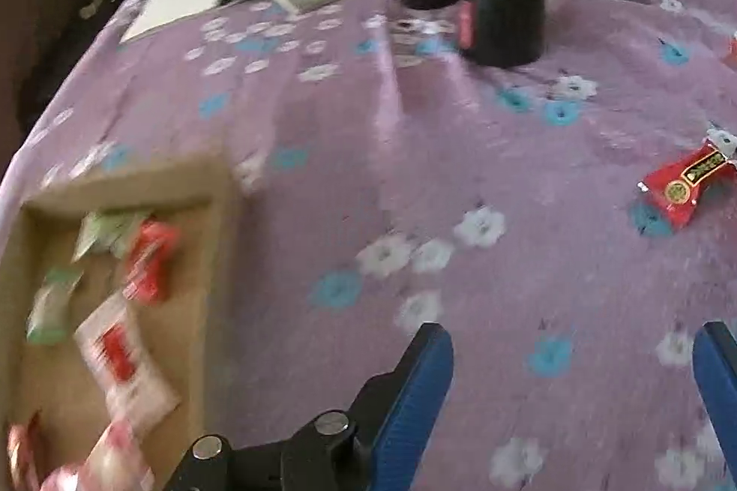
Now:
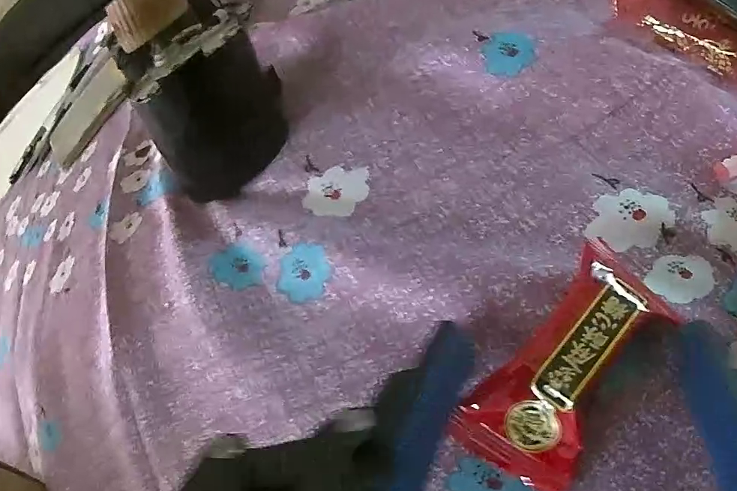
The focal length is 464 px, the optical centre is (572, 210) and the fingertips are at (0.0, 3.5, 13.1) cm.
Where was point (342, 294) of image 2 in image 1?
[583, 127]
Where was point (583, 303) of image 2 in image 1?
[702, 154]
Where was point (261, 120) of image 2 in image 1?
[534, 37]
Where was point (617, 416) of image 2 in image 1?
[711, 209]
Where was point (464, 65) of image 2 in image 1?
[651, 52]
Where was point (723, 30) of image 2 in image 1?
out of view
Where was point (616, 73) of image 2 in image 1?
[724, 80]
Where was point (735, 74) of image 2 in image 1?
out of view
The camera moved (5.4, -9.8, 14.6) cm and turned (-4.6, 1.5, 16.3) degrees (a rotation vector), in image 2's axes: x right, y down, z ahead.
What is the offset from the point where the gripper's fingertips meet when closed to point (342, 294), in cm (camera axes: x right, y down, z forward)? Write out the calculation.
Same point in image 1: (583, 127)
Lens distortion: large, but it has little effect on this depth
Without the rotation = (583, 127) rotated by (4.6, -1.5, -16.3) degrees = (542, 90)
Parallax in y = 90 − 294 = -204 px
Pixels from centre = 90 − 210 = -120 px
Depth = (focal length × move down − pixels from centre × move ahead) / parallax = (464 × (-9.8) − (-120) × 14.6) / (-204) = (-4547.2 − (-1752)) / (-204) = -2795.2 / (-204) = 13.7 cm
Right of the camera ≈ -7.5 cm
Down from the camera ≈ 2.7 cm
Offset = (right, down, depth) − fingertips = (-7.5, 2.7, 13.7) − (0.0, 3.5, 13.1) = (-7.5, -0.8, 0.6) cm
Would closing now pinch that exact spot? no
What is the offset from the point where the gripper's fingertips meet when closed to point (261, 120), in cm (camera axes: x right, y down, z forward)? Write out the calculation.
Same point in image 1: (534, 37)
Lens distortion: too large to triangulate
Estimated depth ≈ 15.0 cm
Right of the camera ≈ -12.2 cm
Down from the camera ≈ -3.5 cm
Offset = (right, down, depth) − fingertips = (-12.2, -3.5, 15.0) − (0.0, 3.5, 13.1) = (-12.2, -7.0, 1.9) cm
Would closing now pinch that exact spot? no
